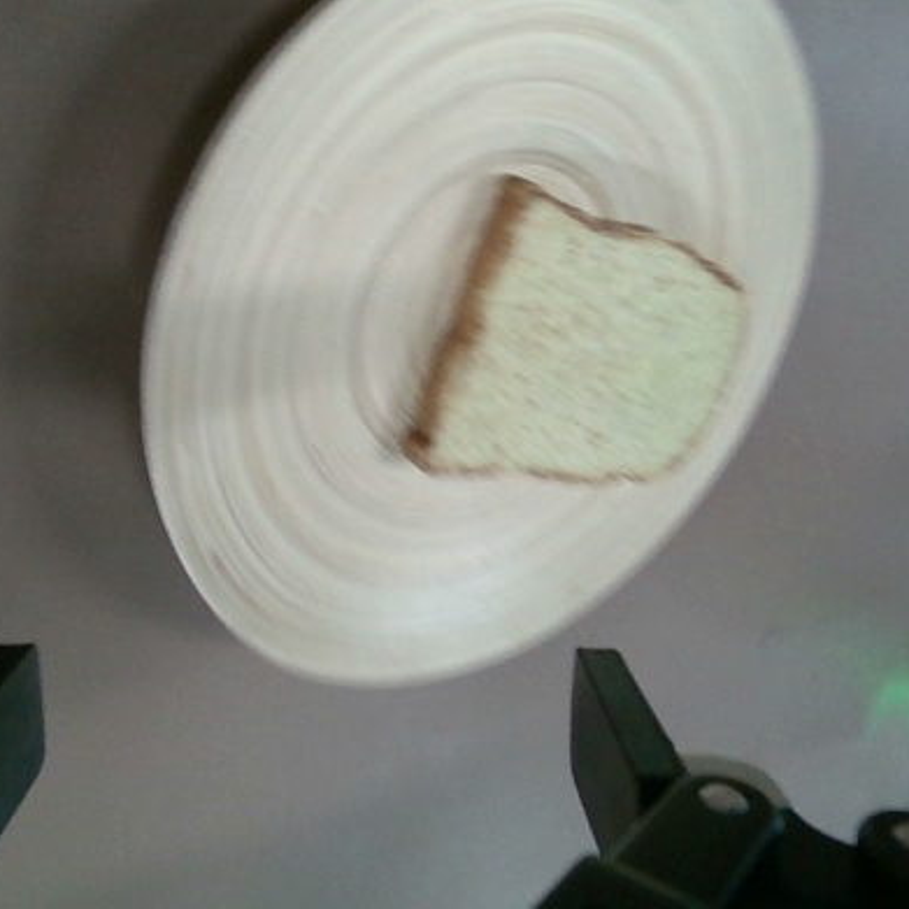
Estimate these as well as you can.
Question: How far is the bread from the end effector fingertips?
Answer: 9.3 inches in a straight line.

Question: What distance is the round beige wooden plate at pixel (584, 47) from the robot's fingertips?
Answer: Estimated at 9.8 inches.

